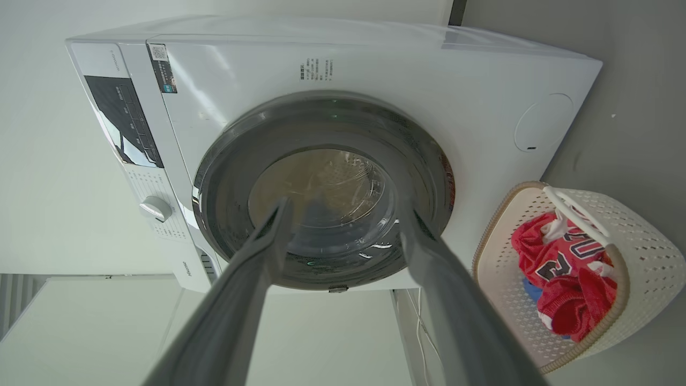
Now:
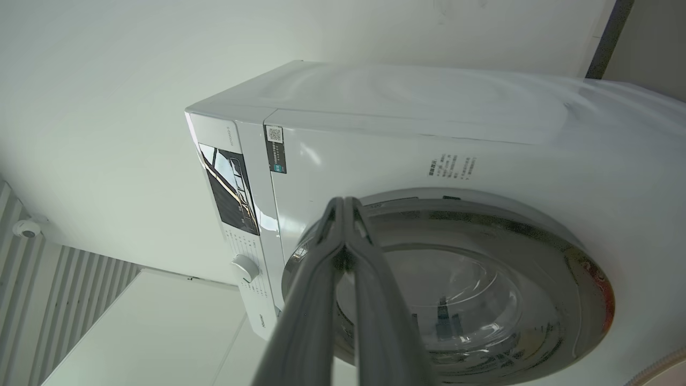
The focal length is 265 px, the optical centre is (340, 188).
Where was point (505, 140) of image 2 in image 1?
[351, 44]
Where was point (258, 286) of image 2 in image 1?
[174, 228]
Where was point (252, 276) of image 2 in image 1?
[165, 216]
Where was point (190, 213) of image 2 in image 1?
[94, 201]
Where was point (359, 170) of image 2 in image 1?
[243, 81]
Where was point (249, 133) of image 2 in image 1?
[134, 54]
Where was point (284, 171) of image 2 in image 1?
[174, 91]
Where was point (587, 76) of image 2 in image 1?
[449, 24]
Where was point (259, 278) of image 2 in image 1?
[173, 218]
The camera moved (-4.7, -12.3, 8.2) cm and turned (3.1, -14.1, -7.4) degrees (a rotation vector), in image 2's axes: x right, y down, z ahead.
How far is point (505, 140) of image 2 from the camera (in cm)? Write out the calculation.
Match in image 1: (351, 44)
Lens distortion: small
With the camera's turn undone = (351, 44) rotated by (-3.1, 14.1, 7.4) degrees = (435, 62)
Shift in y = 62 - 140 = -78 px
Pixels from centre = 62 - 188 = -126 px
Depth = (focal length · move down - pixels from centre · move ahead) / shift = (265 · (-12.3) - (-126) · 8.2) / (-78) = (-3259.5 - (-1033.2)) / (-78) = -2226.3 / (-78) = 28.5 cm
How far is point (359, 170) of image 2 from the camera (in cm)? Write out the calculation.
Match in image 1: (243, 81)
Lens distortion: small
With the camera's turn undone = (243, 81) rotated by (-3.1, 14.1, 7.4) degrees = (326, 95)
Shift in y = 95 - 170 = -75 px
Pixels from centre = 95 - 188 = -93 px
Depth = (focal length · move down - pixels from centre · move ahead) / shift = (265 · (-12.3) - (-93) · 8.2) / (-75) = (-3259.5 - (-762.6)) / (-75) = -2496.9 / (-75) = 33.3 cm
